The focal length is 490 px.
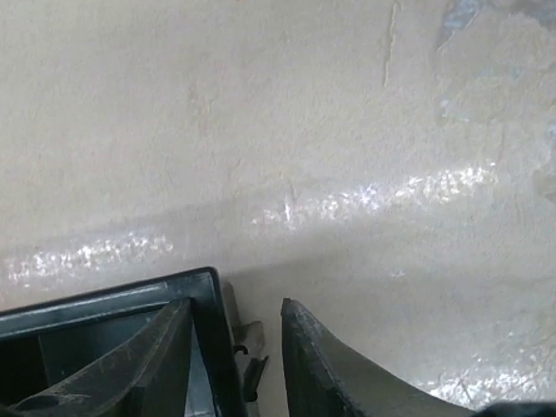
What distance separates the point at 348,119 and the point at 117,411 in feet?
0.60

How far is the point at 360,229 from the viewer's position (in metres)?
0.22

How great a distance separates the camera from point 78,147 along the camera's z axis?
0.23m

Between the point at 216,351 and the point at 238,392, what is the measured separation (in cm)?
1.4

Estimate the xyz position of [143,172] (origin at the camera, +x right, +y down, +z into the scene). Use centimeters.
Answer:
(-6.4, -1.7, 23.1)

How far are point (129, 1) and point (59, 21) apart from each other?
0.120ft

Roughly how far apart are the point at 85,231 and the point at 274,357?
108mm

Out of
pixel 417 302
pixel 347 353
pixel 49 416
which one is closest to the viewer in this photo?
pixel 49 416

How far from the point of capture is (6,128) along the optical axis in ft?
0.78

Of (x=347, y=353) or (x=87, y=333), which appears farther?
(x=87, y=333)

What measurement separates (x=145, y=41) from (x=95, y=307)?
0.14 m

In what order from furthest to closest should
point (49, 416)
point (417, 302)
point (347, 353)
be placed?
point (417, 302) > point (347, 353) > point (49, 416)

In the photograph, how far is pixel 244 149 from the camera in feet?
0.75

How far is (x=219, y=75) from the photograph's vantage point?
23.2cm

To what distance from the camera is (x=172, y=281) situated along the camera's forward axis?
14.7 centimetres

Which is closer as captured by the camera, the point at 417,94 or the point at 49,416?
the point at 49,416

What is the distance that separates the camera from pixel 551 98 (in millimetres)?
221

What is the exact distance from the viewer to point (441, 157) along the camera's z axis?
22.2 cm

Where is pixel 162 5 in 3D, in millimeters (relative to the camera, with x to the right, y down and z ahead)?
(-55, -95, 236)

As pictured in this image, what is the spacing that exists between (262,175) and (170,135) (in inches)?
1.86

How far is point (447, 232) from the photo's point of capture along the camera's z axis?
0.22 m

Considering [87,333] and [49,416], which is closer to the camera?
[49,416]

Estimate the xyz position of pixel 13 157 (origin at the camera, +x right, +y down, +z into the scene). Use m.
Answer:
(-0.131, -0.026, 0.237)
